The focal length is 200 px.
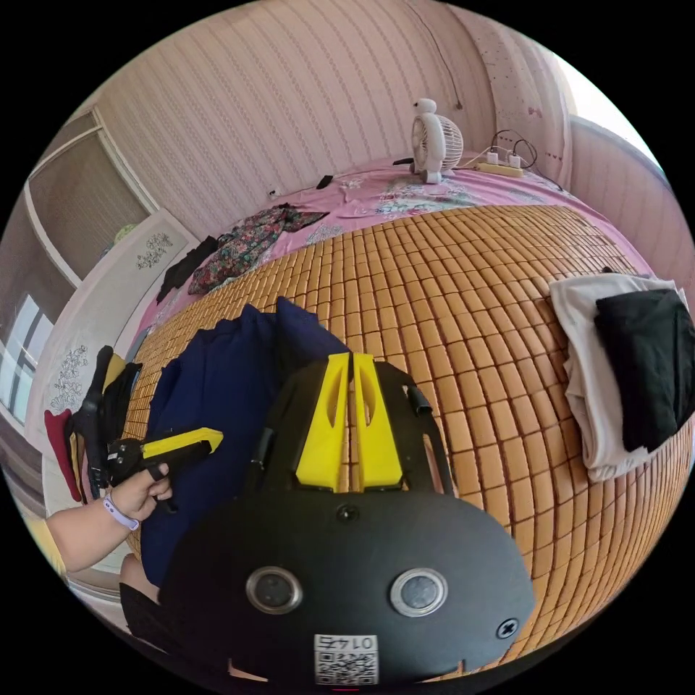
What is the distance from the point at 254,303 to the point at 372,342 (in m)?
0.285

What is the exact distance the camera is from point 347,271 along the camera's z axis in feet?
1.098

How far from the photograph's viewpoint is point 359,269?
0.325 m

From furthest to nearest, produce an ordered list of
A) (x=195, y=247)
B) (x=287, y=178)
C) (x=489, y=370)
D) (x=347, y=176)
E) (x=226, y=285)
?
(x=195, y=247) > (x=287, y=178) > (x=347, y=176) > (x=226, y=285) > (x=489, y=370)

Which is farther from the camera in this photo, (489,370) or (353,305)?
(353,305)

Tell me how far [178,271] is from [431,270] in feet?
4.412

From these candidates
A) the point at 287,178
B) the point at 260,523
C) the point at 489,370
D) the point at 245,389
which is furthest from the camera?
the point at 287,178

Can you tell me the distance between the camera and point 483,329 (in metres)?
0.200

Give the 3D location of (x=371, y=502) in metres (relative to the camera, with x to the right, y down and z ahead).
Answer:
(0.006, 0.040, 0.047)

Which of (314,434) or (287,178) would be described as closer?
(314,434)

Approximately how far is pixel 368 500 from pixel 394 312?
9.23 inches

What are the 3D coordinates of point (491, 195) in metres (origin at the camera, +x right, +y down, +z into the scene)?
(0.381, -0.432, 0.364)

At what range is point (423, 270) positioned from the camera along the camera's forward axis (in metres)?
0.277

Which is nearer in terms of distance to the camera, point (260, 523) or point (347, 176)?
point (260, 523)

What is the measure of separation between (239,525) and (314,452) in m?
0.035

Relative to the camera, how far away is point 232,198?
1.083 m

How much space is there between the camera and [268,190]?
3.573ft

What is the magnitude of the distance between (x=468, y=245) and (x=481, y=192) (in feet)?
1.119

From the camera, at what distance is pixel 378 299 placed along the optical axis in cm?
27.7

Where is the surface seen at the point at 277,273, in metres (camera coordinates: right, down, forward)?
(-0.167, -0.189, 0.427)

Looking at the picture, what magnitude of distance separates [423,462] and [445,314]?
0.208 m

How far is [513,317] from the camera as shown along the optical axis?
192 millimetres

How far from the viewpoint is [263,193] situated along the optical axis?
3.619ft
